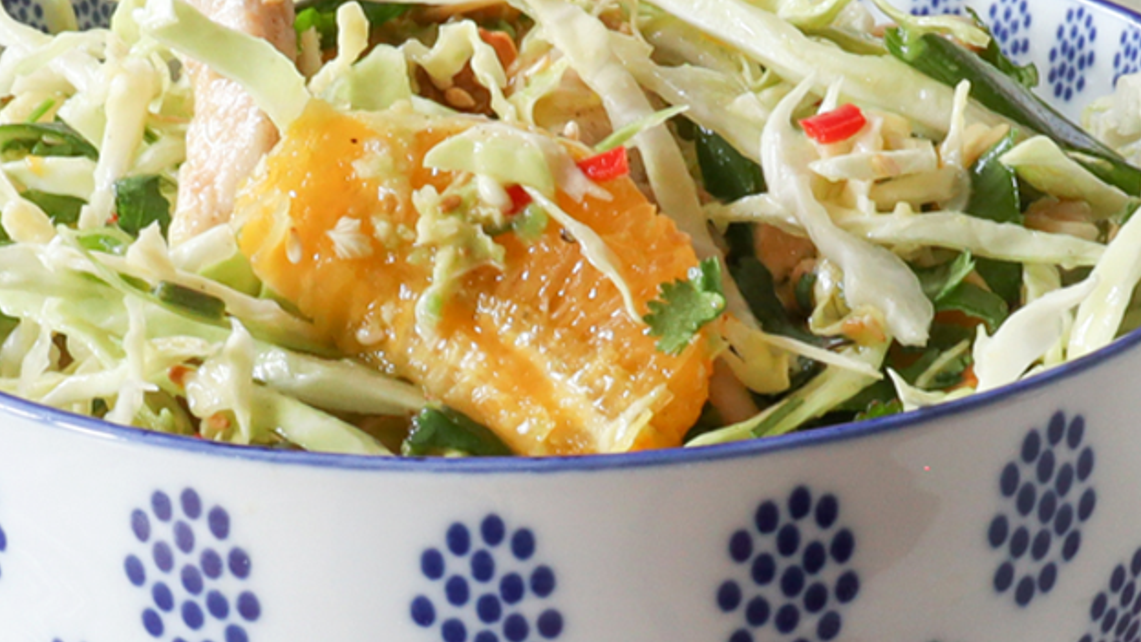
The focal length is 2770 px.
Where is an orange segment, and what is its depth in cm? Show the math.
Position in the image: (492, 315)
Endpoints: (253, 181), (703, 406)
Span in pixels = sqrt((703 - 253)^2 + (406 - 181)^2) = 503 px
Real span: about 4.6 cm
Depth = focal length * real span / span in pixels = 2770 * 4.6 / 503 = 25.3 cm
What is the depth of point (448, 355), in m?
0.254
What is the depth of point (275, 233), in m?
0.256
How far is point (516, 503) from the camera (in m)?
0.226
